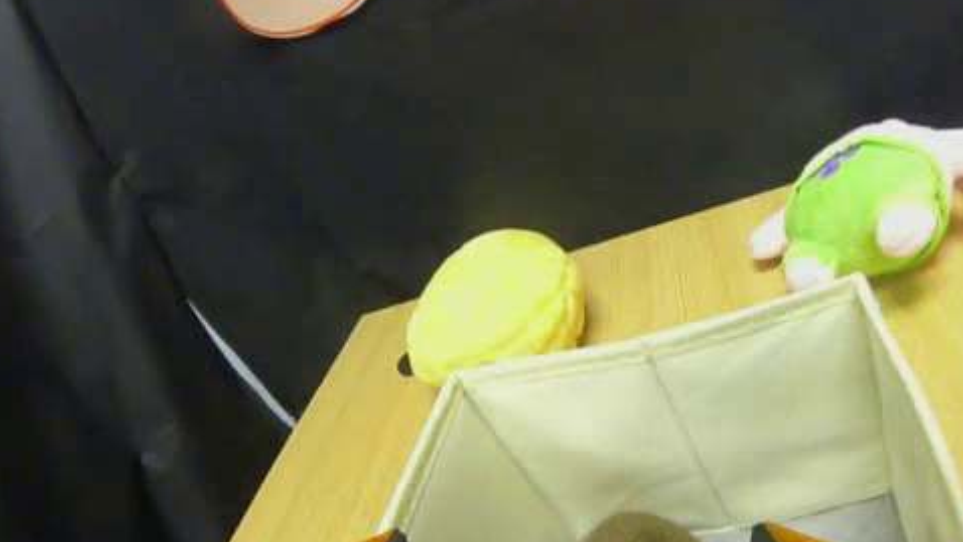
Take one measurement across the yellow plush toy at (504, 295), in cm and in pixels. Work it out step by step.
Physical size ≈ 15.1 cm
Endpoints: (409, 323), (576, 276)
Size in pixels = sqrt((576 - 409)^2 + (323 - 276)^2) = 173 px
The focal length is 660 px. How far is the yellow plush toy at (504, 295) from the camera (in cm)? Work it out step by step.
Depth = focal length * physical size / size in pixels = 660 * 15.1 / 173 = 57.6 cm
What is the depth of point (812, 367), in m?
0.27
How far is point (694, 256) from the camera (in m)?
0.65
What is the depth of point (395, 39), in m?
0.72
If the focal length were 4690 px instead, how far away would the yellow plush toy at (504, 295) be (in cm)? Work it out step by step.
Depth = focal length * physical size / size in pixels = 4690 * 15.1 / 173 = 409.4 cm
